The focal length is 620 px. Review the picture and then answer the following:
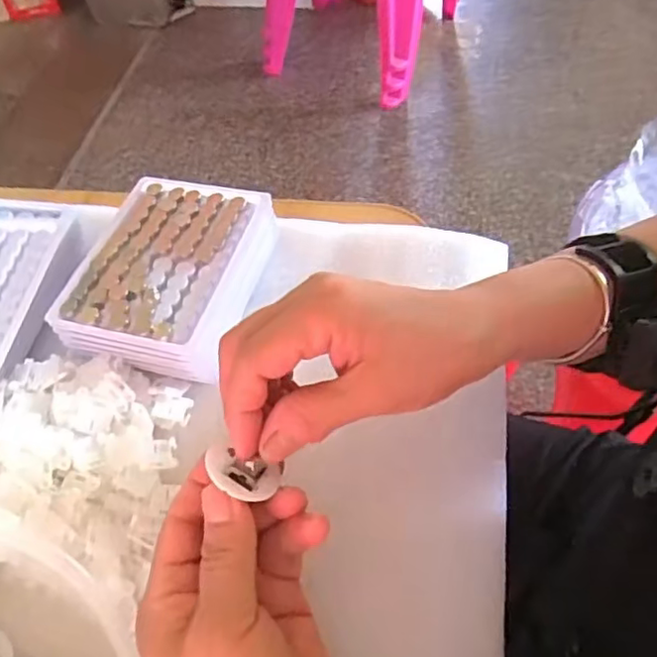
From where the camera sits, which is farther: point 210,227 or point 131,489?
point 210,227

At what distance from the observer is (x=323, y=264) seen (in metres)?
0.420

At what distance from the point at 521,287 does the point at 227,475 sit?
0.520ft

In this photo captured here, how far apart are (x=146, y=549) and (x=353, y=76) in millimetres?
1747

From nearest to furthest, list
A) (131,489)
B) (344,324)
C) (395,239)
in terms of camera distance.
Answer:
(344,324) < (131,489) < (395,239)

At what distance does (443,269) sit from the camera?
41.4cm

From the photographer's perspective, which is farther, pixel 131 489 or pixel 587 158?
pixel 587 158

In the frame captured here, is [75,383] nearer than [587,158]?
Yes

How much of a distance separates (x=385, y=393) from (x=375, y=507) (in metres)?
0.099

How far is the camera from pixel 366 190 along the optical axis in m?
1.539

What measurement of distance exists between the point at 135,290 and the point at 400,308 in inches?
7.14

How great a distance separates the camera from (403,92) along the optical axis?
5.581 ft

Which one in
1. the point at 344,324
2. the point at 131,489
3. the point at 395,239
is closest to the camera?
the point at 344,324

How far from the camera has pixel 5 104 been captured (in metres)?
1.835

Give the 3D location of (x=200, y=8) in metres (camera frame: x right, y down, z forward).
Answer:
(-0.452, -1.131, 2.168)

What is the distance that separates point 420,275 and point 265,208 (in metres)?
0.113

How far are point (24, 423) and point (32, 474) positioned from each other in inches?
1.24

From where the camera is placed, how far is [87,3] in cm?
201.7

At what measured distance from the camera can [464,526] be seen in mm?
314

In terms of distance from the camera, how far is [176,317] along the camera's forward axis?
0.354 meters

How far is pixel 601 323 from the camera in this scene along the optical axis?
30.4 cm

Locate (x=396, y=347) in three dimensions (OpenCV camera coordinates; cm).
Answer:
(2.7, 0.8, 24.6)

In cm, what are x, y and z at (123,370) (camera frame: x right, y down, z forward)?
(-12.1, 2.5, 36.4)
